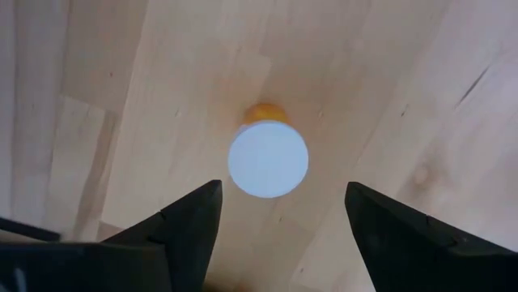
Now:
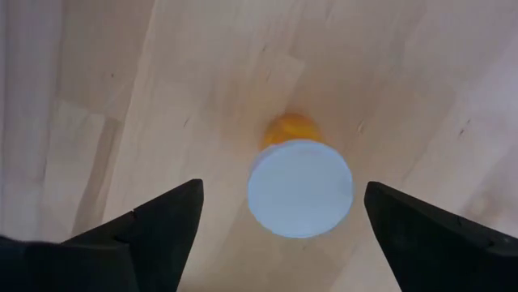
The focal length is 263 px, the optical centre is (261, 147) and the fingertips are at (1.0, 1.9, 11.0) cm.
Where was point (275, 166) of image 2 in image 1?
[246, 143]
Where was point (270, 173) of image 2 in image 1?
[243, 148]
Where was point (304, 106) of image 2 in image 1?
[274, 97]
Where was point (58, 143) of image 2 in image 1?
[64, 136]
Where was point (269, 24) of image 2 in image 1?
[242, 29]
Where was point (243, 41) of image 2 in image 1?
[222, 44]
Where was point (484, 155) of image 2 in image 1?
[421, 134]
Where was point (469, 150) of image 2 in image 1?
[409, 130]
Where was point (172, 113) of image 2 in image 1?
[163, 105]
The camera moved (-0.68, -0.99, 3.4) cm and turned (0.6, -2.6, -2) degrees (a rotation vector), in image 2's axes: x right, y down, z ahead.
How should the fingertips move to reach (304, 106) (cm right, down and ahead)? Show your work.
Same point in image 1: (274, 97)
Lens distortion: small
With the camera's turn undone = (274, 97) rotated by (-0.6, 2.6, 2) degrees = (288, 100)
Parallax in x = 288 − 304 = -16 px
Pixels from centre = 288 − 261 = 27 px
Depth = (focal length × move right − pixels from centre × move ahead) / parallax = (263 × (-0.68) − 27 × 3.4) / (-16) = (-178.84 − 91.8) / (-16) = -270.64 / (-16) = 16.9 cm
Right of the camera = (x − centre x) × depth / focal length = (304 − 261) × 16.9 / 263 = 2.8 cm
Down from the camera = (y − centre y) × depth / focal length = (106 − 147) × 16.9 / 263 = -2.6 cm
Offset = (right, down, depth) − fingertips = (2.8, -2.6, 16.9) − (1.0, 1.9, 11.0) = (1.8, -4.5, 5.9) cm
Would closing now pinch that exact spot? no
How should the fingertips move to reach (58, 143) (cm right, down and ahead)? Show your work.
Same point in image 1: (64, 136)
Lens distortion: small
With the camera's turn undone = (64, 136) rotated by (-0.6, 2.6, 2) degrees = (83, 133)
Parallax in x = 83 − 58 = 25 px
Pixels from centre = 83 − 261 = -178 px
Depth = (focal length × move right − pixels from centre × move ahead) / parallax = (263 × (-0.68) − (-178) × 3.4) / 25 = (-178.84 − (-605.2)) / 25 = 426.36 / 25 = 17.1 cm
Right of the camera ≈ -13.4 cm
Down from the camera ≈ -0.3 cm
Offset = (right, down, depth) − fingertips = (-13.4, -0.3, 17.1) − (1.0, 1.9, 11.0) = (-14.4, -2.2, 6.1) cm
Would closing now pinch that exact spot? no
